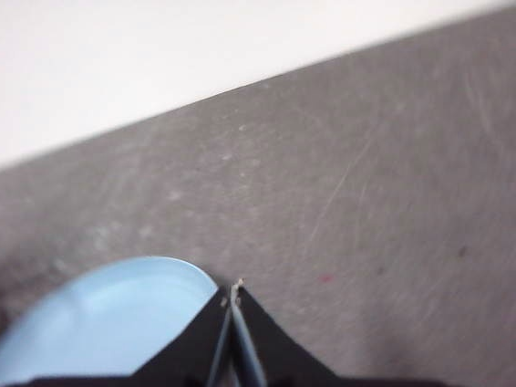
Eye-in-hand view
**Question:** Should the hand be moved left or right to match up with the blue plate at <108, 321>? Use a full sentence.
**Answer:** Measured against the claw, the blue plate at <108, 321> lies left.

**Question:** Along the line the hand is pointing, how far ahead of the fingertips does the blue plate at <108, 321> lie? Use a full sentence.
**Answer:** Moving straight along its axis, the tool tip reaches the level of the blue plate at <108, 321> after 168 millimetres.

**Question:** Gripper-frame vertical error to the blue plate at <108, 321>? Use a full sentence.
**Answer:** For the arm to point straight at the blue plate at <108, 321>, its up/down shift in the gripper's frame is 128 millimetres down.

